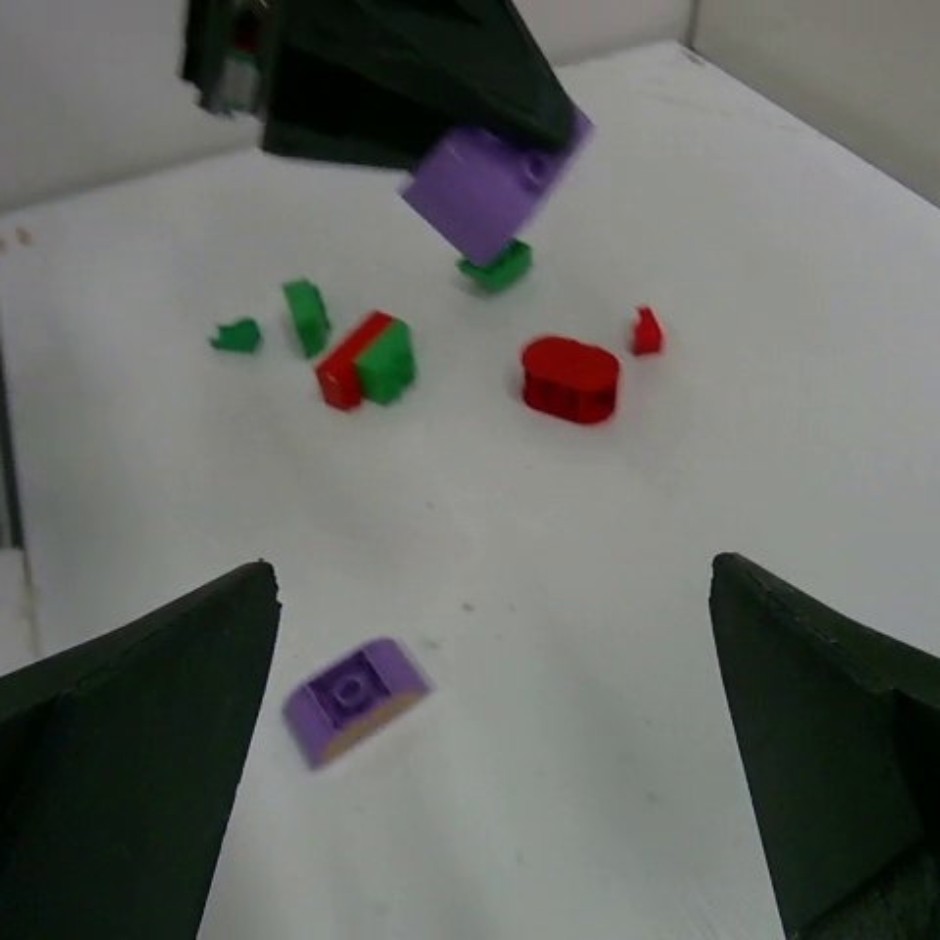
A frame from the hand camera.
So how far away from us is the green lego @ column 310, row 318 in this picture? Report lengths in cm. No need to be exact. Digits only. 51
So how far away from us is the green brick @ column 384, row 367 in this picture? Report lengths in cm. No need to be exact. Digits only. 48
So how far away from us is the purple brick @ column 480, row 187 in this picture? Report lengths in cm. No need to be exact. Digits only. 21
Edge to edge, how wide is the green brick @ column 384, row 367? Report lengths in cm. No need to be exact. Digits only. 4
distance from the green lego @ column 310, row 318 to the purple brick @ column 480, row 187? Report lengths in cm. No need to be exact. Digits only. 32
